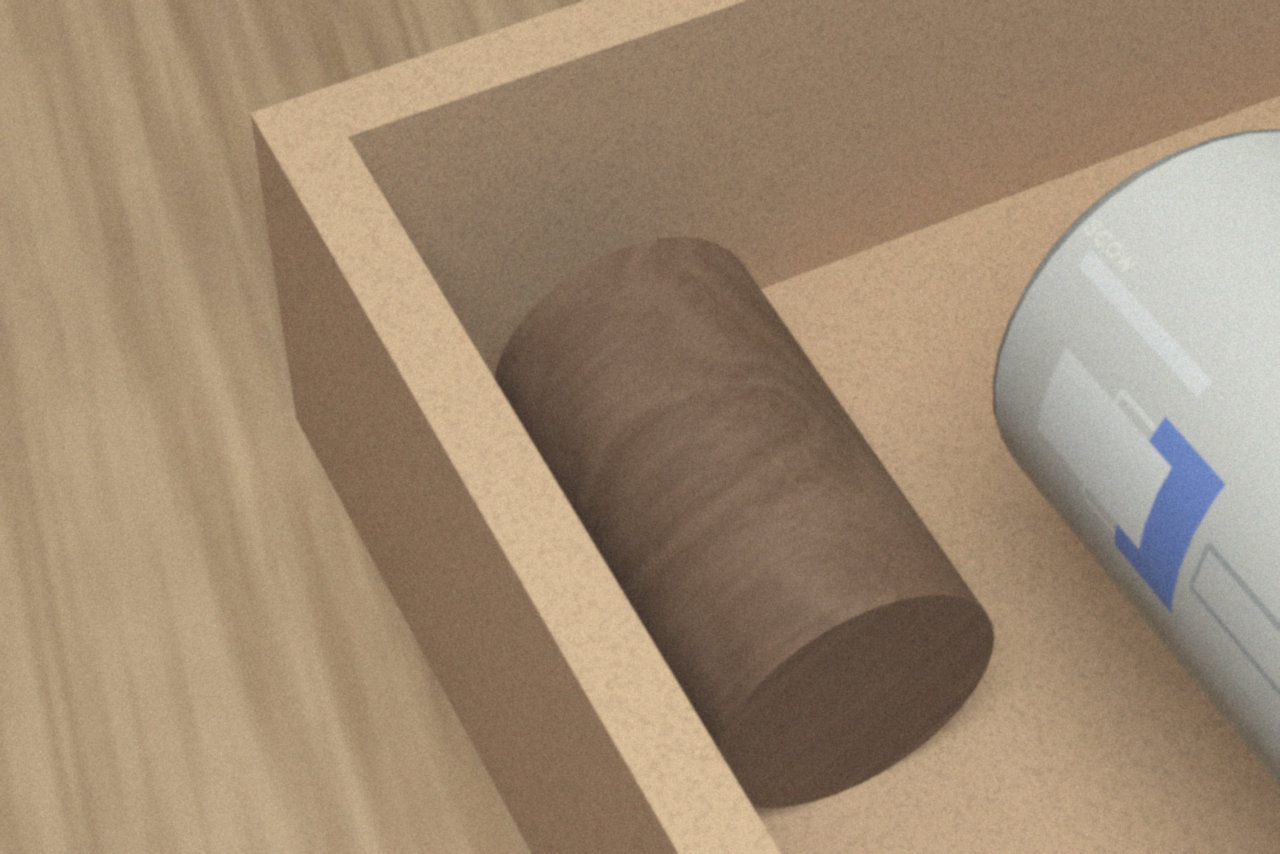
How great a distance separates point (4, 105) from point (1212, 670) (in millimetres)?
283

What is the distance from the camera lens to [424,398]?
0.418m

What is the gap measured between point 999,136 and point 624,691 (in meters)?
0.180

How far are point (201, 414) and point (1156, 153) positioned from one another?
18.5 centimetres

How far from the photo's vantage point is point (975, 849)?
45.3cm

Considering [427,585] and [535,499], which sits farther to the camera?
[427,585]

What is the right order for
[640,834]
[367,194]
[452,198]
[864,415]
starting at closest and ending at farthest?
[640,834]
[367,194]
[452,198]
[864,415]

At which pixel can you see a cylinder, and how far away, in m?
[745,519], 0.435 m

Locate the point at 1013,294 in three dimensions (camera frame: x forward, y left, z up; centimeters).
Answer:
(52.6, -6.7, 2.4)

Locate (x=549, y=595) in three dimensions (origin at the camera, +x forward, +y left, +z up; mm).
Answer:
(396, 12, -23)

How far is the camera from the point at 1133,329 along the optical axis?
395 mm

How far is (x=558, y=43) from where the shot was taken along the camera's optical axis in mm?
464

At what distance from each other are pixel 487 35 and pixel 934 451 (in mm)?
107

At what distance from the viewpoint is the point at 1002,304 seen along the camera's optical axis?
0.525m

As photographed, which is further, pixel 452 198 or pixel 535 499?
pixel 452 198

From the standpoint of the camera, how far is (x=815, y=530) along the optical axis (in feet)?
1.419

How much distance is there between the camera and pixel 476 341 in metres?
0.501

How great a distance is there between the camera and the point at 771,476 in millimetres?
439
